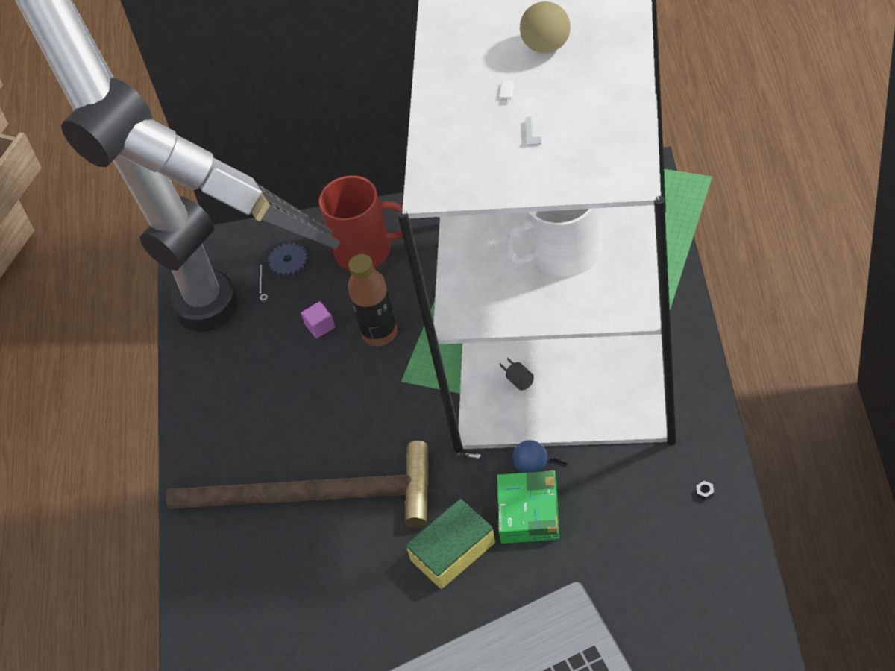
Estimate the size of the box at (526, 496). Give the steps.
Real size ≈ 8.5 cm
Opposite edges: (525, 472), (529, 541)
Apparent size = √((529 − 525)² + (541 − 472)²) = 69 px
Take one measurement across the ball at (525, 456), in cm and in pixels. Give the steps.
Real size ≈ 4.2 cm
Opposite edges: (512, 456), (547, 456)
Apparent size = 547 − 512 = 35 px
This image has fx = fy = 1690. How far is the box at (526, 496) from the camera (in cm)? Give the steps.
Depth = focal length × real size ÷ apparent size = 1690 × 8.5 ÷ 69 = 208.2 cm
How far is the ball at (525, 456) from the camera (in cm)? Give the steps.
Depth = focal length × real size ÷ apparent size = 1690 × 4.2 ÷ 35 = 202.8 cm
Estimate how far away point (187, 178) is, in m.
1.845
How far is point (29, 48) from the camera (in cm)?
373.0
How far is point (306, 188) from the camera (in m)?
2.842
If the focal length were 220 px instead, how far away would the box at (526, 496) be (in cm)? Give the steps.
Depth = focal length × real size ÷ apparent size = 220 × 8.5 ÷ 69 = 27.1 cm
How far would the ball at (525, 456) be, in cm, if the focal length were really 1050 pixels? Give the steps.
Depth = focal length × real size ÷ apparent size = 1050 × 4.2 ÷ 35 = 126.0 cm
